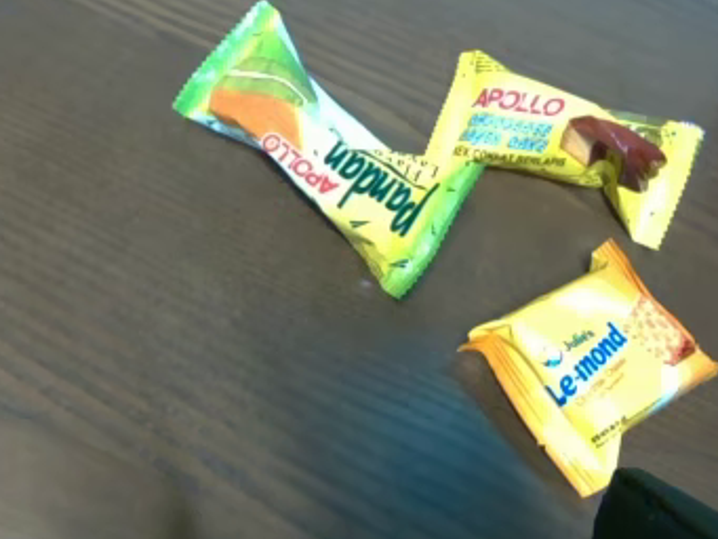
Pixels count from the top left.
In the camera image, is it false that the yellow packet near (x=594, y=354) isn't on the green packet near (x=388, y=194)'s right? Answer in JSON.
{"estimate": "yes"}

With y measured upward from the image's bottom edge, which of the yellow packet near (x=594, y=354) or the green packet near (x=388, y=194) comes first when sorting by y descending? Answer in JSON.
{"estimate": "the green packet"}

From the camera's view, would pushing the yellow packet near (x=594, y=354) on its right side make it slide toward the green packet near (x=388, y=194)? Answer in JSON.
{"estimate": "yes"}

